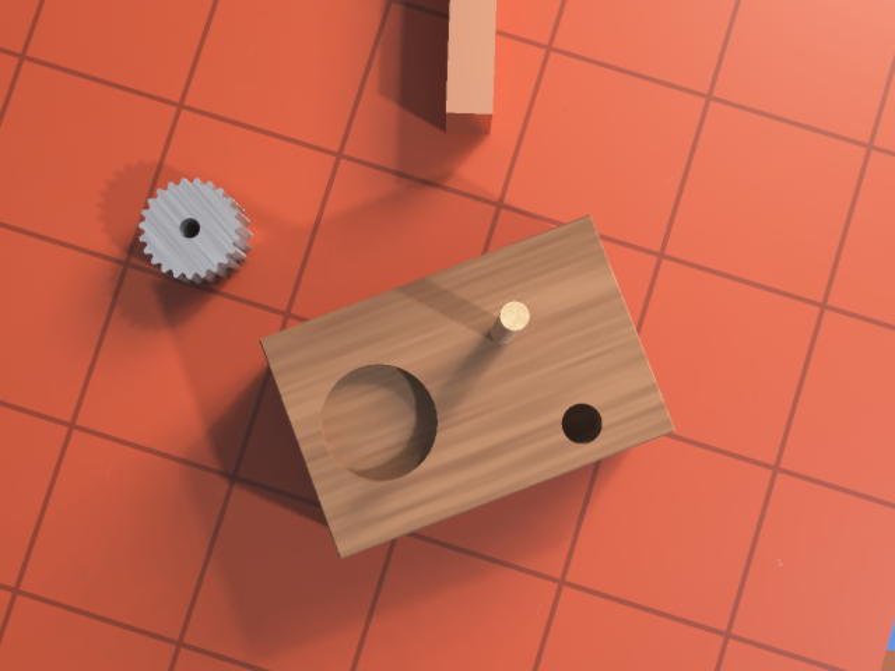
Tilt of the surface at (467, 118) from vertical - 2 degrees
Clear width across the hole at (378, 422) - 1.4 inches
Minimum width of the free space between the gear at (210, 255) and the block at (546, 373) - 1.2 inches
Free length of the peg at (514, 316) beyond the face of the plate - 2.2 inches
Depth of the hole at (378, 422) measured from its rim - 0.3 inches
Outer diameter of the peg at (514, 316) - 0.3 inches
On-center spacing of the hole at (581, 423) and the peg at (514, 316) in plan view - 1.4 inches
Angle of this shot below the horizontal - 86 degrees
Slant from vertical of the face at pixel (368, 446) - 90 degrees
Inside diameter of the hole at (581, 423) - 0.5 inches
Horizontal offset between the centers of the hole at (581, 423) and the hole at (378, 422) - 2.4 inches
